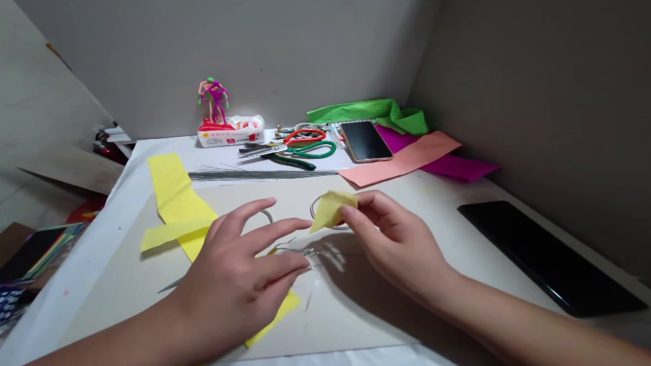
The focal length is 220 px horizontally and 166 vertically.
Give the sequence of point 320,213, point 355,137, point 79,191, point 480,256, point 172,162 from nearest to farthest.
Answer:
point 320,213
point 480,256
point 172,162
point 355,137
point 79,191

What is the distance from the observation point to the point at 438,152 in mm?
474

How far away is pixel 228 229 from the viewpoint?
183 millimetres

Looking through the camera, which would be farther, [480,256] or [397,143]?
[397,143]

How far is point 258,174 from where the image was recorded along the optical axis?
43.4cm

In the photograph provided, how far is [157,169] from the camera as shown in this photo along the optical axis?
433 mm

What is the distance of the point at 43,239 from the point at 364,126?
162.3cm

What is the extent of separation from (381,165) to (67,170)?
174.3 cm

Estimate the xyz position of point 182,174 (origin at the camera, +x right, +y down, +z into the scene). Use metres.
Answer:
(-0.304, -0.022, 0.422)

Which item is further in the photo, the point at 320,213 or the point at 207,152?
the point at 207,152

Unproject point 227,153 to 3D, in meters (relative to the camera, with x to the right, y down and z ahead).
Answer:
(-0.238, -0.093, 0.496)

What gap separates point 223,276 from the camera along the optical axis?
0.151 m

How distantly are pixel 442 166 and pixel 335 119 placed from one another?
29.9cm

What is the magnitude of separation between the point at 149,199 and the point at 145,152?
243 millimetres

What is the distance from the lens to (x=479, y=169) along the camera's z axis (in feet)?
1.416

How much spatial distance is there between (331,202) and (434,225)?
0.631 ft

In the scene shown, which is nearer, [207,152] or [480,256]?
[480,256]

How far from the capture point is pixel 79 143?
1205 mm

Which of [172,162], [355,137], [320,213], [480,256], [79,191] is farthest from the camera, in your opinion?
[79,191]

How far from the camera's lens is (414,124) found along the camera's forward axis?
519mm

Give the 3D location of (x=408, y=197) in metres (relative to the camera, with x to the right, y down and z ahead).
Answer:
(0.126, 0.028, 0.389)

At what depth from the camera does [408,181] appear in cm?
41.9

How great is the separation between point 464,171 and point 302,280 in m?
0.351
